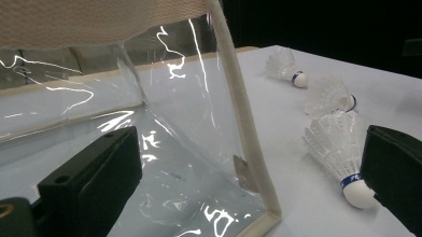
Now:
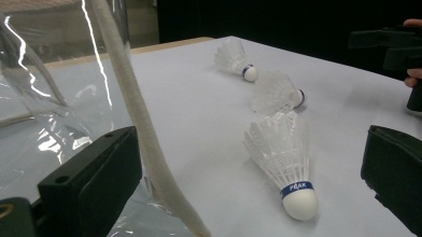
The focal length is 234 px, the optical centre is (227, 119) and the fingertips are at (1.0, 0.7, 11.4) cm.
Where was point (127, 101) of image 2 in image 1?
[232, 92]
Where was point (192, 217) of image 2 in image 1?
[270, 191]
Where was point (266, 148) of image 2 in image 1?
[327, 142]
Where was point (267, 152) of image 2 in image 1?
[328, 146]
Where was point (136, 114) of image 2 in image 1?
[240, 100]
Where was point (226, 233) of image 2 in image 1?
[293, 213]
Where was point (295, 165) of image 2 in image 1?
[355, 158]
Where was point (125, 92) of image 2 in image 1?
[231, 84]
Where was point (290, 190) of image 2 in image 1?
[351, 180]
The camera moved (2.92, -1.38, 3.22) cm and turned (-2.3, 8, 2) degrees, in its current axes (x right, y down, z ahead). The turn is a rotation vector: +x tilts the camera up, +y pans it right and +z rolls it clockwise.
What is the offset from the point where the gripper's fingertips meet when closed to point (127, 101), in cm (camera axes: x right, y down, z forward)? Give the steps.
Same point in image 1: (232, 92)
Lens distortion: small
Without the rotation = (232, 92) rotated by (2.3, -8, -2) degrees = (198, 83)
Shift in x = 198 - 127 = 71 px
Pixels from centre = 198 - 227 = -29 px
Depth = (focal length * move right - pixels from centre * move ahead) / shift = (234 * 2.92 - (-29) * 3.22) / 71 = (683.28 - (-93.38)) / 71 = 776.66 / 71 = 10.9 cm
Right of the camera = (x - centre x) * depth / focal length = (127 - 227) * 10.9 / 234 = -4.7 cm
Down from the camera = (y - centre y) * depth / focal length = (101 - 119) * 10.9 / 234 = -0.8 cm
From the fingertips = (right, down, depth) - fingertips = (-4.7, -0.8, 10.9) - (1.0, 0.7, 11.4) = (-5.7, -1.5, -0.5) cm
Between the fingers? no
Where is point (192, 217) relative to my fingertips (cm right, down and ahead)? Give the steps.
Same point in image 1: (270, 191)
Lens distortion: small
Without the rotation = (270, 191) rotated by (2.3, -8, -2) degrees = (239, 179)
Shift in x = 239 - 192 = 47 px
Pixels from centre = 239 - 227 = 12 px
Depth = (focal length * move right - pixels from centre * move ahead) / shift = (234 * 2.92 - 12 * 3.22) / 47 = (683.28 - 38.64) / 47 = 644.64 / 47 = 13.7 cm
Right of the camera = (x - centre x) * depth / focal length = (192 - 227) * 13.7 / 234 = -2.0 cm
Down from the camera = (y - centre y) * depth / focal length = (217 - 119) * 13.7 / 234 = 5.7 cm
From the fingertips = (right, down, depth) - fingertips = (-2.0, 5.7, 13.7) - (1.0, 0.7, 11.4) = (-3.0, 5.0, 2.3) cm
Between the fingers? no
